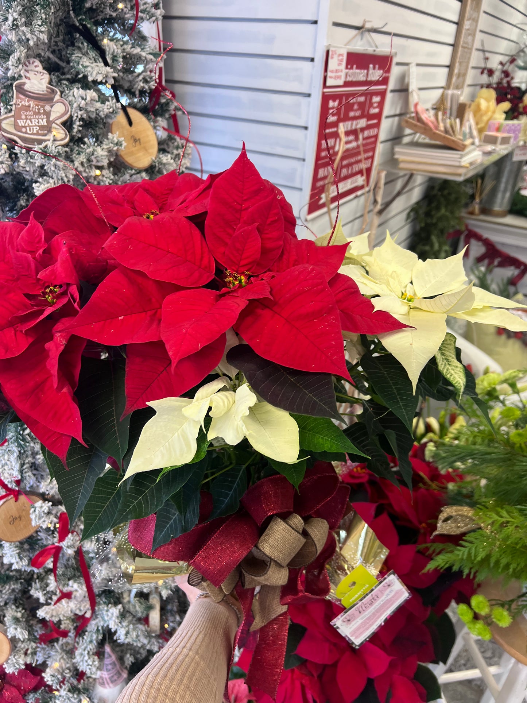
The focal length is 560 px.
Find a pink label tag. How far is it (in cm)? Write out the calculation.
Location: (372, 610)
Edge pixels: (343, 636), (402, 582)
Apparent span = √((402 - 343)² + (636 - 582)²) = 80 px
Real span ≈ 10.0 cm
Distance from the camera = focal length × real span / apparent span = 560 × 10.0 / 80 = 70.0 cm
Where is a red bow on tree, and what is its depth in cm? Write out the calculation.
Location: (65, 594)
Edge pixels: (60, 514), (67, 635)
Apparent span = √((67 - 60)² + (635 - 514)²) = 121 px
Real span ≈ 22.5 cm
Distance from the camera = focal length × real span / apparent span = 560 × 22.5 / 121 = 104.1 cm
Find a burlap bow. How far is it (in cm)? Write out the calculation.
Location: (271, 564)
Edge pixels: (216, 601), (323, 520)
Apparent span = √((323 - 216)² + (601 - 520)²) = 134 px
Real span ≈ 15.0 cm
Distance from the camera = focal length × real span / apparent span = 560 × 15.0 / 134 = 62.7 cm
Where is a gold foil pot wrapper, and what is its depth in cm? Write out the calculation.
Location: (131, 566)
Edge pixels: (93, 564), (190, 569)
Apparent span = √((190 - 93)² + (569 - 564)²) = 97 px
Real span ≈ 12.0 cm
Distance from the camera = focal length × real span / apparent span = 560 × 12.0 / 97 = 69.3 cm
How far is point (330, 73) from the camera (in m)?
1.462
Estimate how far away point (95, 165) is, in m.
0.952
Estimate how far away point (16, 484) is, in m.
0.981
